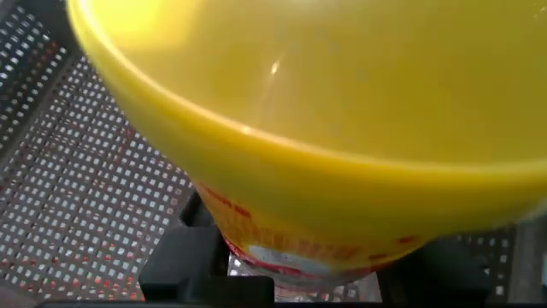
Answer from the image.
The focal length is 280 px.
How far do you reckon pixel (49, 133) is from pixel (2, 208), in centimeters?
9.3 centimeters
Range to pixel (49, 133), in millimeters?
329 millimeters
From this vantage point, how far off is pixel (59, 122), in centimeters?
33.2 centimeters
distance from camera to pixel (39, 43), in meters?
0.308 meters
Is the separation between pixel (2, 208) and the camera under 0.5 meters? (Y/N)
Y
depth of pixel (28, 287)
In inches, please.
11.4 inches
